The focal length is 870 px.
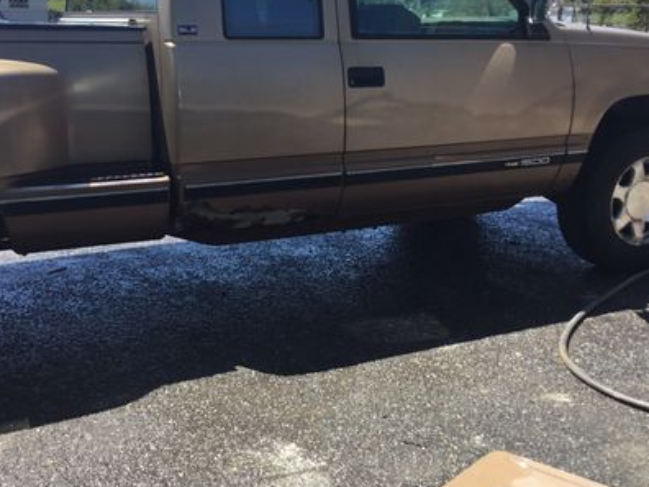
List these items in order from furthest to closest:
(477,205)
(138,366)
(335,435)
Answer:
(477,205)
(138,366)
(335,435)

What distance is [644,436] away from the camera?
3.35m

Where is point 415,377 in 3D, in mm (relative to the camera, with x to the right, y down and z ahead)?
(398, 588, 3844)

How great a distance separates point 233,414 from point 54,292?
1.90 m

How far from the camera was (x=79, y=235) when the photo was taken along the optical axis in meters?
3.76

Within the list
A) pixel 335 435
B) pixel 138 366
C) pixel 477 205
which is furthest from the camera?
pixel 477 205

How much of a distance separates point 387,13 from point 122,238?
169 cm

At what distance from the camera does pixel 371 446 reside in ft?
10.6

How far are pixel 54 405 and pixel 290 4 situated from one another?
2.08 m

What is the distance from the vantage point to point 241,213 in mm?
4137

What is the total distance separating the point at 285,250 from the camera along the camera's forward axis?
587cm

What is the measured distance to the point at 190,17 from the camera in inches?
149

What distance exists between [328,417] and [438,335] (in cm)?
107

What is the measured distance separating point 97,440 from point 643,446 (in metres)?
2.03

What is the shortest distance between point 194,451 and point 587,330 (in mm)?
2189

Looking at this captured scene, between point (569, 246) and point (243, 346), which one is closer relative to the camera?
point (243, 346)

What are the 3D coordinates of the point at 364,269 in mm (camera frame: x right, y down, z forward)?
(250, 163, 5451)

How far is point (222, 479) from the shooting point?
3.01m

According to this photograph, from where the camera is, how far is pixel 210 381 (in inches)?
149

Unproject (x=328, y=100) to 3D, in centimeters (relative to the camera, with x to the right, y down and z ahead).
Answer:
(2, -67, 409)

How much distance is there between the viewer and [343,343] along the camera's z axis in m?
4.24

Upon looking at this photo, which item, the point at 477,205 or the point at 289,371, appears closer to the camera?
the point at 289,371
